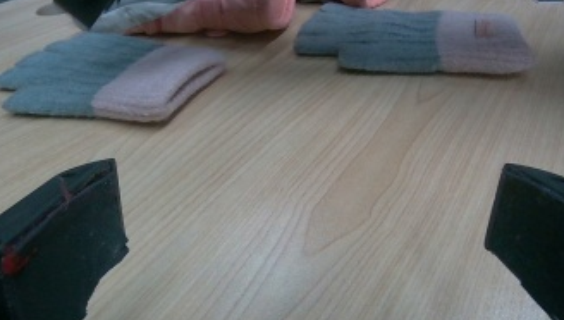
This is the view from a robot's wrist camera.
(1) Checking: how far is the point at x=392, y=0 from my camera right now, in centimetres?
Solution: ~36.0 cm
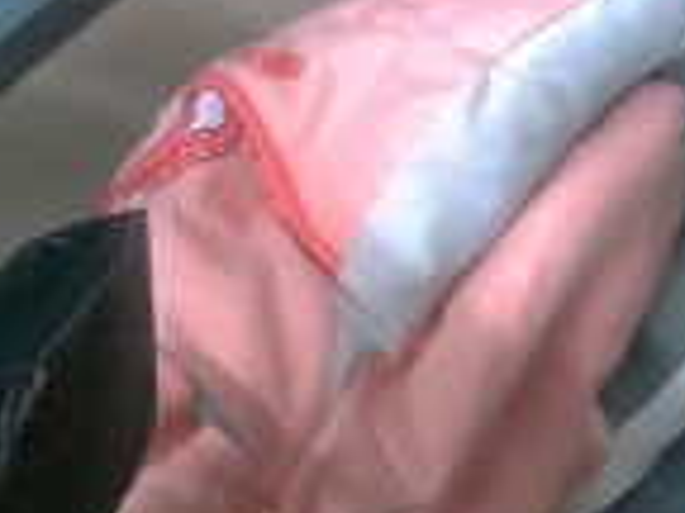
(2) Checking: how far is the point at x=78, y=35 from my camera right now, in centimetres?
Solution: ~23.2 cm
